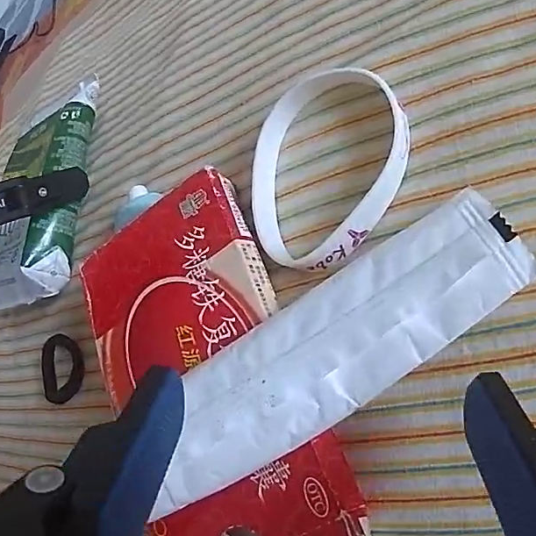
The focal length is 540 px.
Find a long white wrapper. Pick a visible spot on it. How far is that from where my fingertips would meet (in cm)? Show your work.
Where the fingertips would meet: pixel (320, 382), depth ~ 12.9 cm
Long white wrapper: pixel (417, 290), depth ~ 13.7 cm
Forward = object depth - fingertip depth = 13.7 - 12.9 = 0.8 cm
Right of the fingertips ~ 2.5 cm
Down from the fingertips ~ -2.2 cm
Distance = sqrt(forward**2 + right**2 + down**2) = sqrt(0.8**2 + 2.5**2 + (-2.2)**2) = 3.4 cm
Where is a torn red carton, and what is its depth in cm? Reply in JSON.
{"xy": [178, 282], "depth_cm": 18.8}
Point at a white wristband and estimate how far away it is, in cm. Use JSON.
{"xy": [348, 235], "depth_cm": 17.4}
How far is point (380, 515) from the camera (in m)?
0.14
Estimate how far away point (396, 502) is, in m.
0.14
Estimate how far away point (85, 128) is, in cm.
30.9
